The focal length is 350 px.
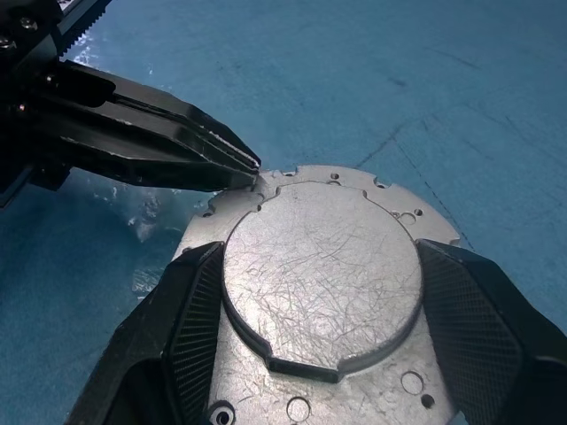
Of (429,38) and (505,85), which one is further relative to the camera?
(429,38)

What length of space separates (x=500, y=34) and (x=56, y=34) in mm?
306

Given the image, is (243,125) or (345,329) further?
(243,125)

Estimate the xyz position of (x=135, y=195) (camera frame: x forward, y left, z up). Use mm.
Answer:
(163, 67, 9)

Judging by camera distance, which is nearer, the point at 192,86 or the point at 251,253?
the point at 251,253

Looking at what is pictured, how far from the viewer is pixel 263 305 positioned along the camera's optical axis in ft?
0.289

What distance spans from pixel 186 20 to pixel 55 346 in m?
0.236

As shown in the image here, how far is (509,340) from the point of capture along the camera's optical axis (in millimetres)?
62

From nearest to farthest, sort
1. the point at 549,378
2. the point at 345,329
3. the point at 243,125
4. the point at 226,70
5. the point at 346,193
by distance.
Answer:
the point at 549,378 < the point at 345,329 < the point at 346,193 < the point at 243,125 < the point at 226,70

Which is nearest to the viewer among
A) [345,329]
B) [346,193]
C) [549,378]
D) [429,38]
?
[549,378]

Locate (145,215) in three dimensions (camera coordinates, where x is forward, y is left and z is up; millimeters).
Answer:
(157, 59, -1)

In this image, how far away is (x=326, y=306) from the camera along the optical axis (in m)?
0.087

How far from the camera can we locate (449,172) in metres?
0.184

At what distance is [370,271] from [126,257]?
0.332ft

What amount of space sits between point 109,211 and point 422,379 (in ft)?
0.456

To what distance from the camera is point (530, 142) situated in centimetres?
20.1

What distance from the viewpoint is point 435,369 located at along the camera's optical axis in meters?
0.083

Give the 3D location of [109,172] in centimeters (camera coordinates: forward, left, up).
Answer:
(11.1, 5.4, 1.3)

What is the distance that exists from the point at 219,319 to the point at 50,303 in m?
0.082

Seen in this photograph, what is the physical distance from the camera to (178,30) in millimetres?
251

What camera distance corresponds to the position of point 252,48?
241mm

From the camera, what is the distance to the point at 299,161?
18.1cm

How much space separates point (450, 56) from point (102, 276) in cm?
26.3
